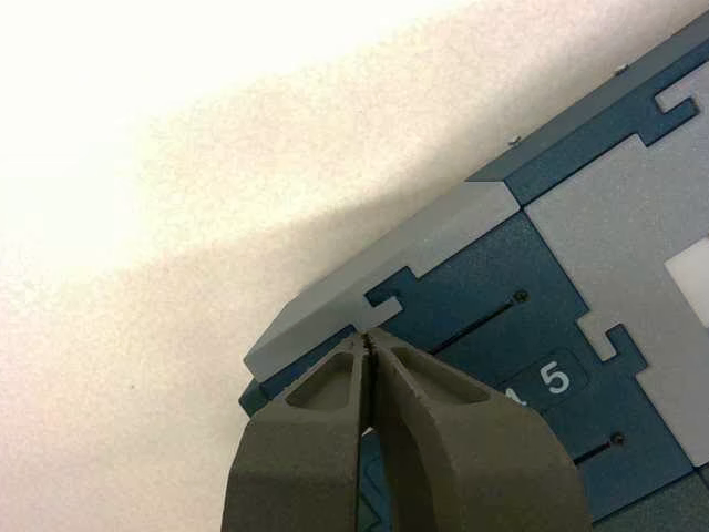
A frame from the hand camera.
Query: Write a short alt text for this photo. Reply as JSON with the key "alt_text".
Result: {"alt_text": "A gripper's dark fingers close together over a board of blue and grey interlocking panels on a pale speckled surface"}
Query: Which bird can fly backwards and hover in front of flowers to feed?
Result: The hummingbird can fly backwards and hover at flowers while it feeds.
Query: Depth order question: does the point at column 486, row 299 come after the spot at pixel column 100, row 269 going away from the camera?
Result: no
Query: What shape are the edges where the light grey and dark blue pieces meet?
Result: They have hooked, angular tabs and notches that look like jigsaw joints.
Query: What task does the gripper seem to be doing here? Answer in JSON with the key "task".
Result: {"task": "The gripper seems to be reaching for or working at part of a panelled board, though the exact task isn't clear"}
